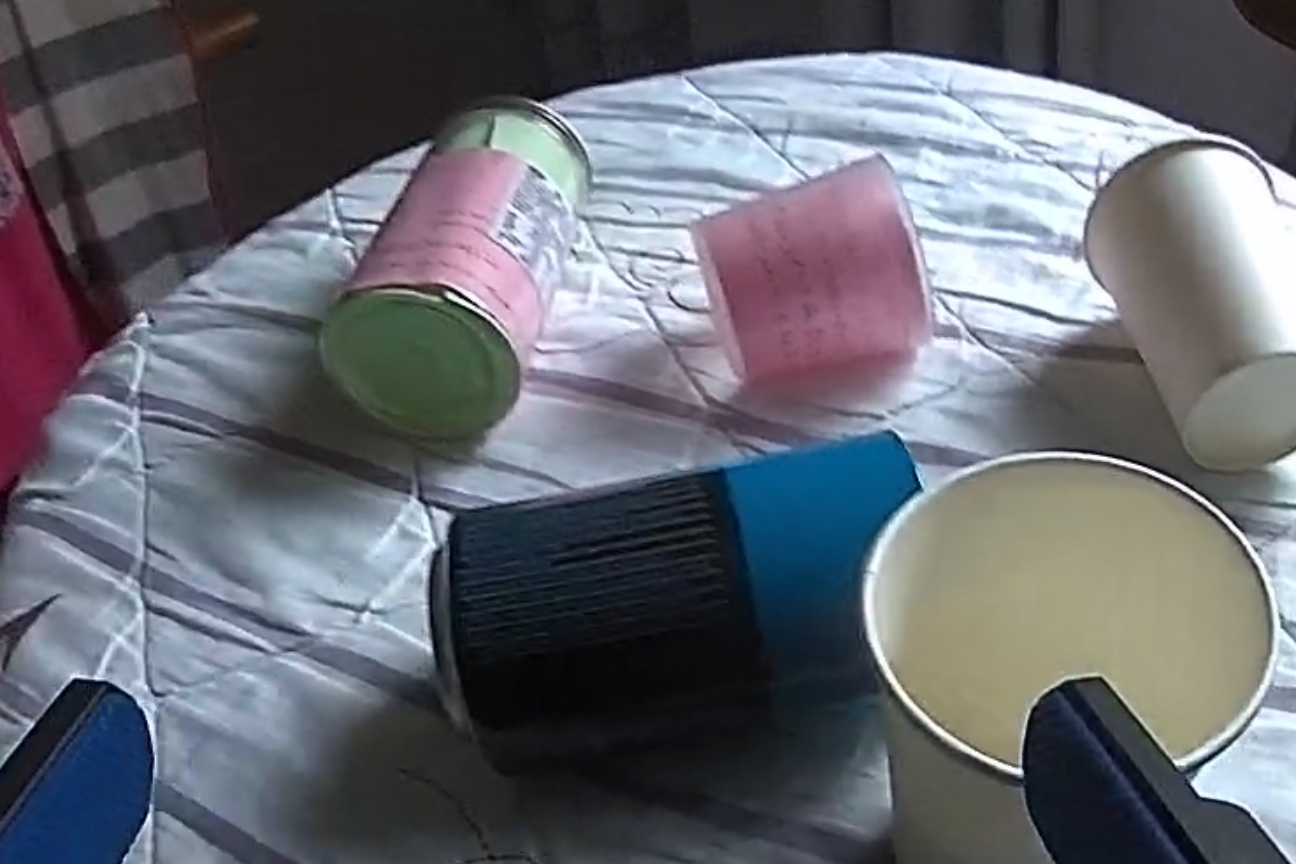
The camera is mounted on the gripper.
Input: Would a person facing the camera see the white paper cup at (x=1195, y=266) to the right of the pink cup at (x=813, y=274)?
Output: No.
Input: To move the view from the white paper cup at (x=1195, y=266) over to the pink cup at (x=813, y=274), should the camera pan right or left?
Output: Left.
